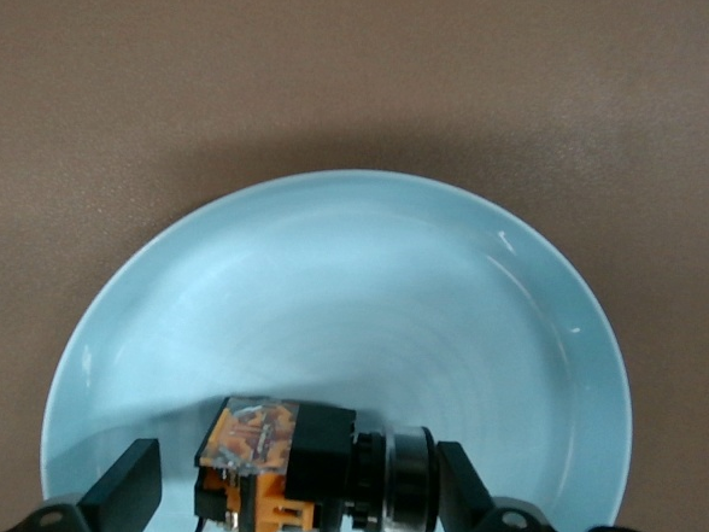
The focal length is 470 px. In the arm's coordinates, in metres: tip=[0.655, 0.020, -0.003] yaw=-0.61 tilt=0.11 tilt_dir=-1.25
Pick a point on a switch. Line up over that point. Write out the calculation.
Switch: pixel (299, 472)
Where the gripper would land: (297, 466)
Gap right in the image: about 0.000 m
Gap up in the image: about 0.019 m
Image right, in the arm's axes = (cos(yaw), sin(yaw)) = (cos(-0.61), sin(-0.61)) = (0.820, -0.573)
Image up, in the arm's axes = (-sin(yaw), cos(yaw)) = (0.573, 0.820)
Move = gap right * image right + gap up * image up = 0.000 * (0.820, -0.573) + 0.019 * (0.573, 0.820) = (0.011, 0.016) m
Target = tip + move = (0.655, 0.020) + (0.011, 0.016) = (0.666, 0.036) m
Length of the move = sqrt(0.011^2 + 0.016^2) = 0.019 m
Lined up before the move (within 0.02 m)? 0.019 < 0.02, so yes
